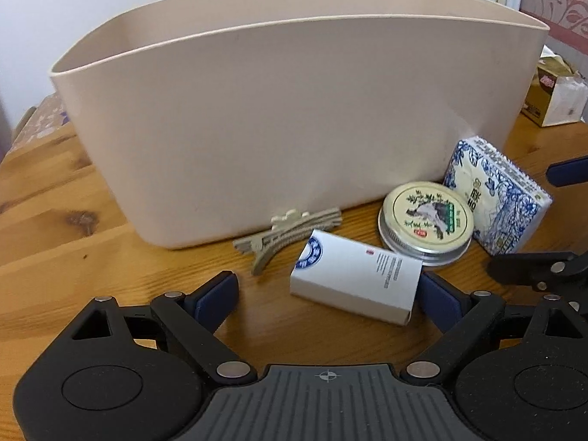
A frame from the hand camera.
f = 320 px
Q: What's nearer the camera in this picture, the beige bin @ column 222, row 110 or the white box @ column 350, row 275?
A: beige bin
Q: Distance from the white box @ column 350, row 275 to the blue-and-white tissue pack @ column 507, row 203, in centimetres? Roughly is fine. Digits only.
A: 9
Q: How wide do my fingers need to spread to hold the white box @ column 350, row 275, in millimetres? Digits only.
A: 33
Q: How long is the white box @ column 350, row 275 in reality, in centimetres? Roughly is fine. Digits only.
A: 6
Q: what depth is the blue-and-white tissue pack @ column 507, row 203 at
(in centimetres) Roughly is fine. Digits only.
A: 16
